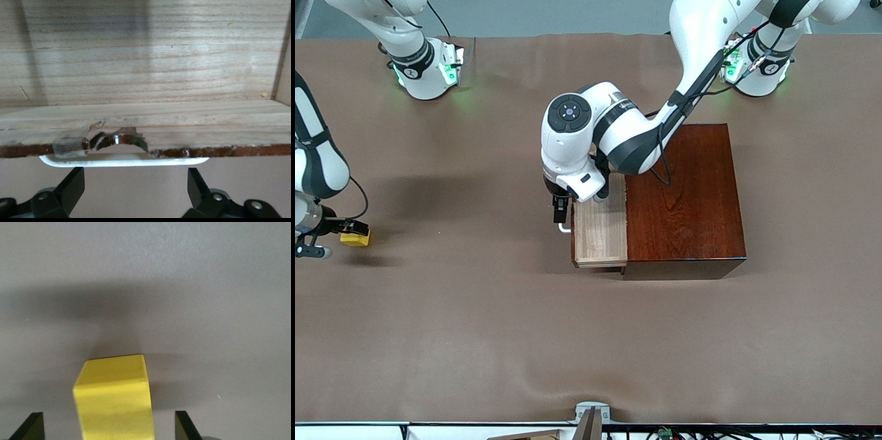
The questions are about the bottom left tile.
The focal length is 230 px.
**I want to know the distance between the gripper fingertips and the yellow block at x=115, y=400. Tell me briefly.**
The gap from the gripper tips to the yellow block at x=115, y=400 is around 21 mm.

